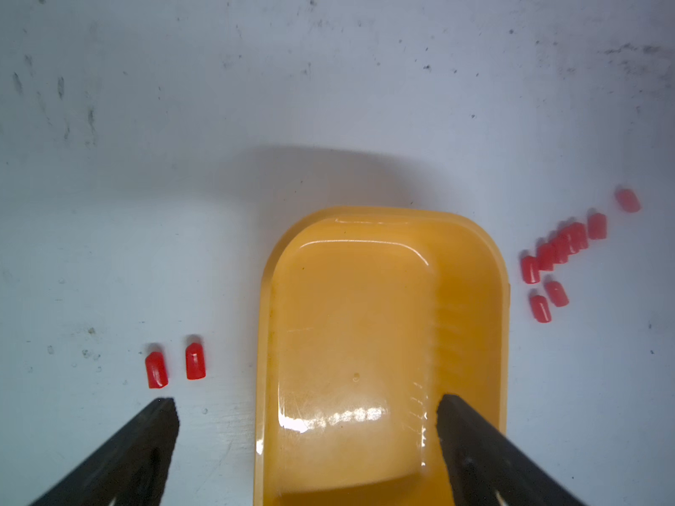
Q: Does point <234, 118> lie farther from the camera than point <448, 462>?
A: yes
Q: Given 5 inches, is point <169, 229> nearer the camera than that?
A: no
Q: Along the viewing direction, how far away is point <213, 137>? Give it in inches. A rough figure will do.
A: About 8 inches.
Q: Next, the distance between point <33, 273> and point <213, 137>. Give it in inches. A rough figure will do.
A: Estimated: 6 inches.
